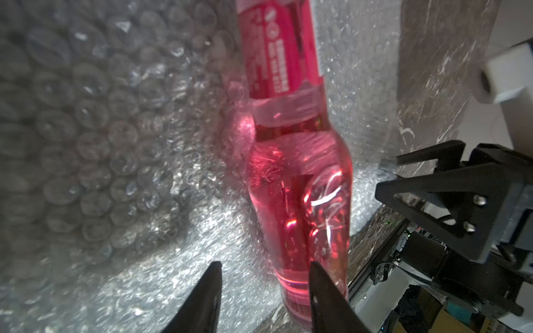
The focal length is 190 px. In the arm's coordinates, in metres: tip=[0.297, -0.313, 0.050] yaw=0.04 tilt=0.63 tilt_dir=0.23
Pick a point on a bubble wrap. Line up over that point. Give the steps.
Bubble wrap: pixel (126, 121)
Spot straight below the gripper: (232, 231)
Offset right in the image ≈ -0.041 m
Offset up in the image ≈ 0.071 m
Image right, in the arm's axes = (cos(yaw), sin(yaw)) = (cos(0.04), sin(0.04)) = (0.999, 0.040)
Image up, in the arm's axes = (-sin(yaw), cos(yaw)) = (-0.040, 0.999)
Move = offset right * image right + offset up * image up = -0.041 * (0.999, 0.040) + 0.071 * (-0.040, 0.999) = (-0.044, 0.069) m
Target = tip + move = (0.297, -0.313) + (-0.044, 0.069) = (0.253, -0.244) m
Distance to move = sqrt((-0.044)^2 + 0.069^2) = 0.082 m
Lined up to begin with (within 0.02 m)? 0.082 >= 0.02, so no
